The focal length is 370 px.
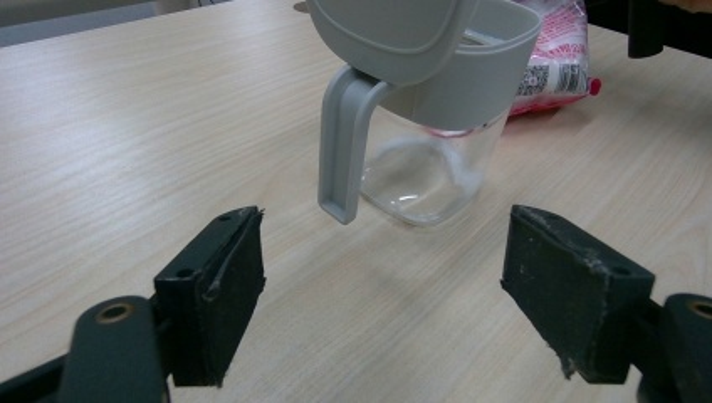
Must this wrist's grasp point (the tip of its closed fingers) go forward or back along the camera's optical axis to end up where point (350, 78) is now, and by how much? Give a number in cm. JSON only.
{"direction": "forward", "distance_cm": 3.5}

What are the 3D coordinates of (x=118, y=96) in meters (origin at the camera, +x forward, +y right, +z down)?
(0.297, -0.195, -0.086)

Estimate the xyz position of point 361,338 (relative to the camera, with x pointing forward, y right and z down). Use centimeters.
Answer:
(16.2, 0.2, 6.1)

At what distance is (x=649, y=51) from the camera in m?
0.300

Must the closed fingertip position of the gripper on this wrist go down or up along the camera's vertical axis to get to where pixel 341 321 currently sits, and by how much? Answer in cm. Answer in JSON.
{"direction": "down", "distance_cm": 4.8}

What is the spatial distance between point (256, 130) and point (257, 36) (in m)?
0.184

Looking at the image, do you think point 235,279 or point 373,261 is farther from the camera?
point 373,261

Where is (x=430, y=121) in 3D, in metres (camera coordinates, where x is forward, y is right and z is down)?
(0.157, 0.032, -0.035)

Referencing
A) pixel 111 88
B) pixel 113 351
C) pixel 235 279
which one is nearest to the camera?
pixel 113 351

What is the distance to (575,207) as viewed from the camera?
0.747ft

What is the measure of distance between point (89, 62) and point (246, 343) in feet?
1.076

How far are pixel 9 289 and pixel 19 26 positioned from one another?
1.553m

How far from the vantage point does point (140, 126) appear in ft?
0.879

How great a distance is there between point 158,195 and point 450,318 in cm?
18.0

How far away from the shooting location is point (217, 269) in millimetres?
73

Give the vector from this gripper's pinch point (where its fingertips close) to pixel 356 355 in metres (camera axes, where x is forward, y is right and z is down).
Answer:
(0.043, -0.009, 0.059)

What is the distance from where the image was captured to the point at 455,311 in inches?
6.81

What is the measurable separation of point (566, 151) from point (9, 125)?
1.335ft

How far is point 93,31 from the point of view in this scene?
38.7cm

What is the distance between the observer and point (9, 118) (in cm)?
26.6

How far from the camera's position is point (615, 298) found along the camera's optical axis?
0.066 meters

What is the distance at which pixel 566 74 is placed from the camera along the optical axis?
0.859ft

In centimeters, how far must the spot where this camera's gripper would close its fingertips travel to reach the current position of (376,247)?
8.7

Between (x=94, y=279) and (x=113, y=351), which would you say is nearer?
(x=113, y=351)

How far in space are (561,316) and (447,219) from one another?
13.5 cm

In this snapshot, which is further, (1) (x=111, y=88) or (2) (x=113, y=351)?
(1) (x=111, y=88)

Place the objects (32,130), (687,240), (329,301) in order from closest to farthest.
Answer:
1. (329,301)
2. (687,240)
3. (32,130)
